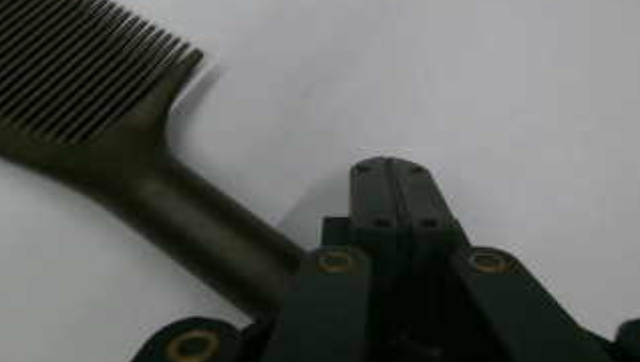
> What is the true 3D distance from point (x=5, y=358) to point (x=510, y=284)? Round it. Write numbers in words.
four inches
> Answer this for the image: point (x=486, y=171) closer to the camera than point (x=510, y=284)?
no
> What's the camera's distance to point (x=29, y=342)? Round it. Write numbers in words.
four inches
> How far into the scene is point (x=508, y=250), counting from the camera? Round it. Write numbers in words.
four inches
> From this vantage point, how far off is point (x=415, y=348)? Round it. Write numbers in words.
three inches
